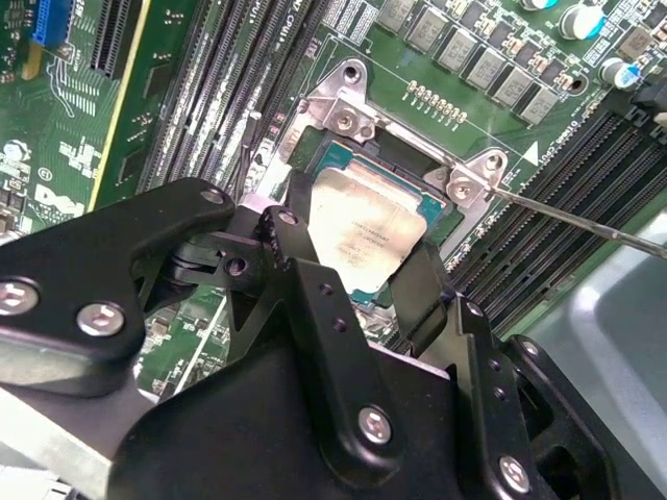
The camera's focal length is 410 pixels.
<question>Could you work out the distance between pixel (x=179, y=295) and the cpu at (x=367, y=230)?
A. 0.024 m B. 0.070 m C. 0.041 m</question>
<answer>B. 0.070 m</answer>
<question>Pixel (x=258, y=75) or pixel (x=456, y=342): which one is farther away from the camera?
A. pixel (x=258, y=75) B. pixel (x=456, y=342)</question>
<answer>A. pixel (x=258, y=75)</answer>
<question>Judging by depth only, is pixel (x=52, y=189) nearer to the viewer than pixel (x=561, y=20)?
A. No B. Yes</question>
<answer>A. No</answer>
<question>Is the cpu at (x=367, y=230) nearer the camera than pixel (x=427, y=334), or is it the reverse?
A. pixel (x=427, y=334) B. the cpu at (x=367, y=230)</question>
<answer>A. pixel (x=427, y=334)</answer>
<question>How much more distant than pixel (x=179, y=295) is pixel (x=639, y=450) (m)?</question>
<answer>0.020 m.</answer>
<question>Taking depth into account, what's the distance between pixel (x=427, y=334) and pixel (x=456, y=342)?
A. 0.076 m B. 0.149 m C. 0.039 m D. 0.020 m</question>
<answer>D. 0.020 m</answer>
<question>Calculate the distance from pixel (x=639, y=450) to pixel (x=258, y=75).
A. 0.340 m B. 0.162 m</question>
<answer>B. 0.162 m</answer>
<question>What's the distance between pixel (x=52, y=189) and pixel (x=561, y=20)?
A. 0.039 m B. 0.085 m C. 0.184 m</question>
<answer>C. 0.184 m</answer>
